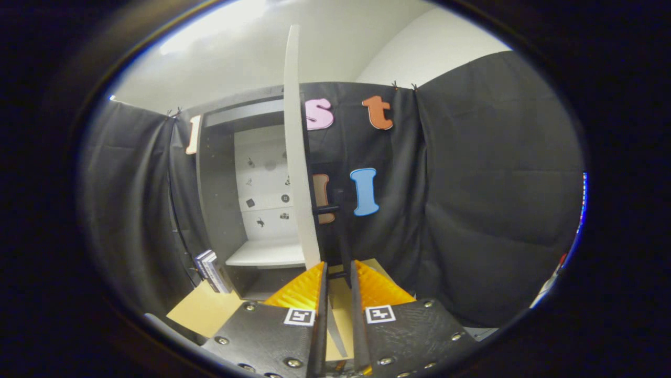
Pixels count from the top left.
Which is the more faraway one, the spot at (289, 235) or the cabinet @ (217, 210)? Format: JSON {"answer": "spot at (289, 235)"}
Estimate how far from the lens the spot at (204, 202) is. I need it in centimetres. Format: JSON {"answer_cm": 42.5}
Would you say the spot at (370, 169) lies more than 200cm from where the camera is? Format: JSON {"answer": false}
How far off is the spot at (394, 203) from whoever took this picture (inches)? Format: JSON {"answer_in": 41.1}
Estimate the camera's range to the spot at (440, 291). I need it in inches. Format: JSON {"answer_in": 36.5}
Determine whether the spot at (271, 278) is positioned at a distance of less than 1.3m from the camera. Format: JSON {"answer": true}
